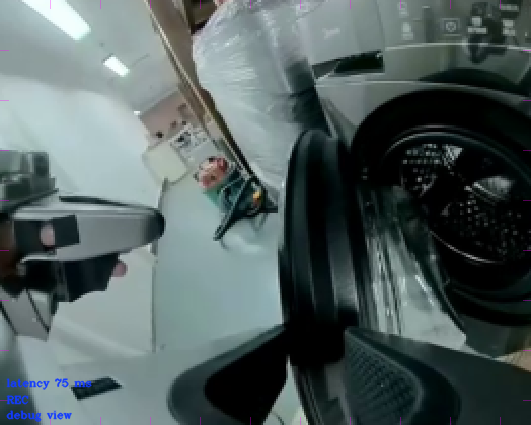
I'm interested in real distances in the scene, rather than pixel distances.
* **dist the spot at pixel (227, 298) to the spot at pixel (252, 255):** 290 millimetres
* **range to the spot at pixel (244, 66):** 627 millimetres
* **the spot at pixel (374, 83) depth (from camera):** 221 millimetres
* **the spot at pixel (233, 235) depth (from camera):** 1452 millimetres
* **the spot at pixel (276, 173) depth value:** 908 millimetres
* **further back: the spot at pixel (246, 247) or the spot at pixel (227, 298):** the spot at pixel (246, 247)
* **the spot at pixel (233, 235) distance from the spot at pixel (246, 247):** 211 millimetres
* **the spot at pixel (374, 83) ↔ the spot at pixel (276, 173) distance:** 693 millimetres
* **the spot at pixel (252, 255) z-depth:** 1191 millimetres
